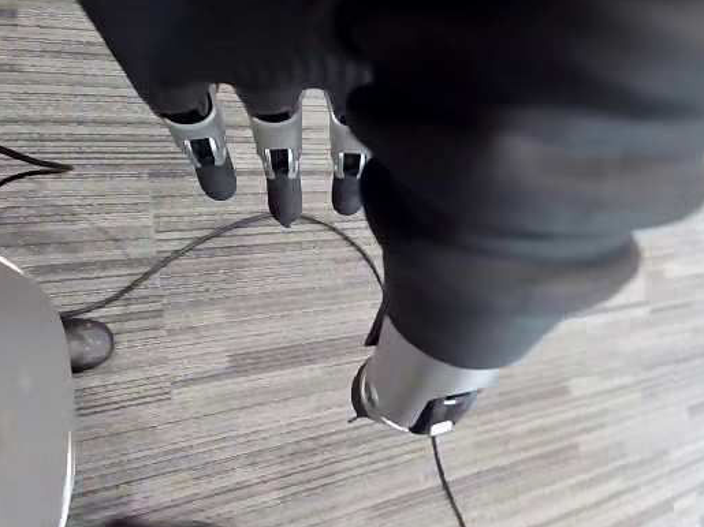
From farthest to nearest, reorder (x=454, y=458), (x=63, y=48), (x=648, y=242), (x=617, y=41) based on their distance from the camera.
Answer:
1. (x=648, y=242)
2. (x=454, y=458)
3. (x=63, y=48)
4. (x=617, y=41)

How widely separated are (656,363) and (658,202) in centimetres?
109.6

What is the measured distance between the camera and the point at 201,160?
16.4 cm

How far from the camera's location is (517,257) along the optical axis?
2.94 inches

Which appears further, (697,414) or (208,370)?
(697,414)

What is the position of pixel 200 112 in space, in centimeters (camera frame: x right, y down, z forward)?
(-4.8, -4.7, 12.8)

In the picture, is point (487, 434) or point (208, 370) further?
point (487, 434)

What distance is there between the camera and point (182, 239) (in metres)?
0.577

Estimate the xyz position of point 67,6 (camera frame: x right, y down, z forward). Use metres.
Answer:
(-0.380, -0.344, 0.543)

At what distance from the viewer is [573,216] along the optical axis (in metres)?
0.065

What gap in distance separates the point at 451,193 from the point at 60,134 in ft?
2.081

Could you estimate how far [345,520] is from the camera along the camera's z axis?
639mm

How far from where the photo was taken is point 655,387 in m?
0.934

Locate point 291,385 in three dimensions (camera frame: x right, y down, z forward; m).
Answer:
(-0.091, 0.185, 0.615)

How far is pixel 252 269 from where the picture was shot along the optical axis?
60.0 cm

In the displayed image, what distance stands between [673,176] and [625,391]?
1.029m

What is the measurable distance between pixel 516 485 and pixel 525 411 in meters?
0.135

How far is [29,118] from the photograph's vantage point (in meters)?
0.527

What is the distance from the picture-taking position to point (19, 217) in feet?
1.661

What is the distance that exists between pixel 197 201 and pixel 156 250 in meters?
0.089

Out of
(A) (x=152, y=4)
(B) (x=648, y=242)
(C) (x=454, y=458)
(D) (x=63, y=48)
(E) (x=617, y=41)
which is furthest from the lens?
(B) (x=648, y=242)

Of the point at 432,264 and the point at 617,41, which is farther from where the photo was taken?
the point at 432,264

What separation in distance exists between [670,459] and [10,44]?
1.433m
